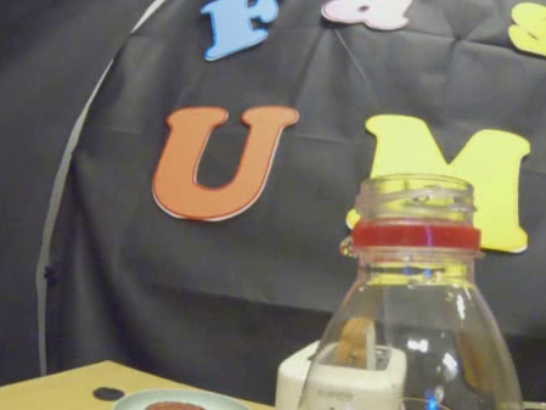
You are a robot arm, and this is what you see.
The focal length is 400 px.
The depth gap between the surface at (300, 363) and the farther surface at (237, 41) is sixty-six centimetres.
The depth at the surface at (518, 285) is fifty-eight centimetres.
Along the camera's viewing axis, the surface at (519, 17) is eighty-two centimetres out.
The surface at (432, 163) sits seventy-two centimetres from the camera.
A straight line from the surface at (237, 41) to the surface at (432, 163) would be sixty-six centimetres long.
